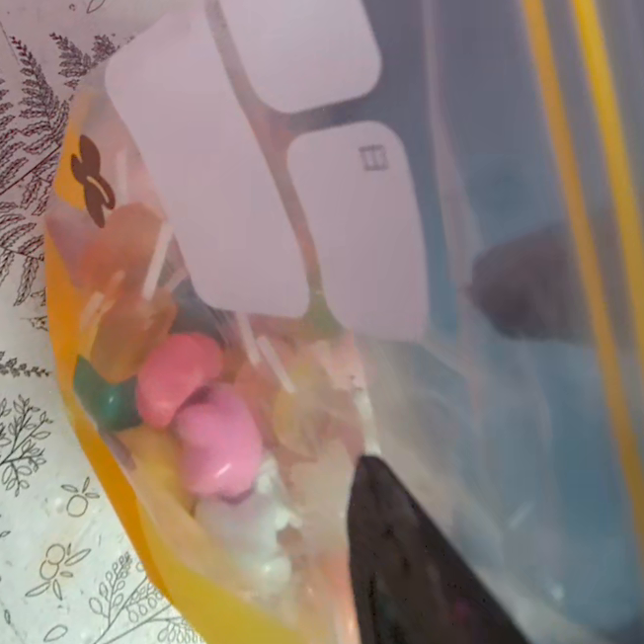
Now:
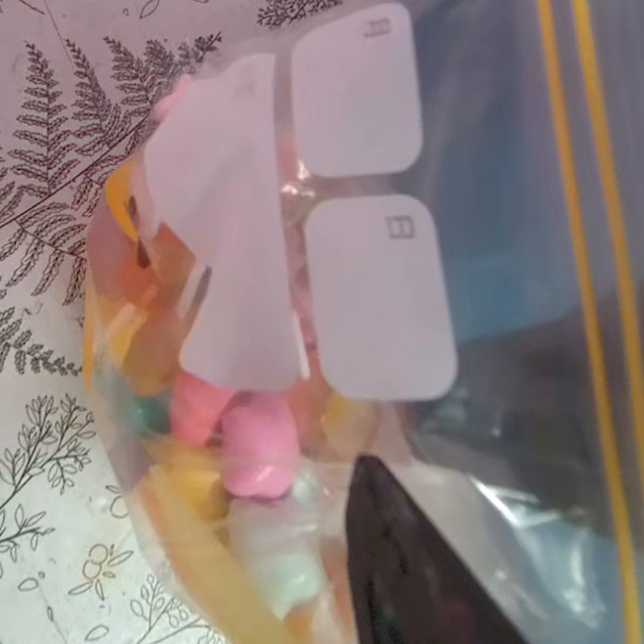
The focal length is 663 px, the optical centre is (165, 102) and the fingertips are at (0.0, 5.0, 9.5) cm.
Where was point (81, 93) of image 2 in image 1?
[28, 90]
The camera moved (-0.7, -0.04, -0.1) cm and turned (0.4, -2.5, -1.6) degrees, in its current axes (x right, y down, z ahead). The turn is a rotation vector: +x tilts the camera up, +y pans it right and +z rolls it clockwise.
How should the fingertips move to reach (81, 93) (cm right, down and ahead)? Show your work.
Same point in image 1: (28, 90)
Lens distortion: small
Corrected for the turn = (28, 90) rotated by (-0.4, 2.5, 1.6) degrees = (58, 91)
Parallax in x = 58 - 81 = -23 px
Pixels from centre = 58 - 165 = -107 px
Depth = (focal length * move right - pixels from centre * move ahead) / parallax = (663 * (-0.7) - (-107) * (-0.1)) / (-23) = (-464.1 - 10.7) / (-23) = -474.8 / (-23) = 20.6 cm
Right of the camera = (x - centre x) * depth / focal length = (81 - 165) * 20.6 / 663 = -2.6 cm
Down from the camera = (y - centre y) * depth / focal length = (93 - 102) * 20.6 / 663 = -0.3 cm
From the fingertips = (right, down, depth) - fingertips = (-2.6, -0.3, 20.6) - (0.0, 5.0, 9.5) = (-2.6, -5.3, 11.1) cm
Between the fingers? no
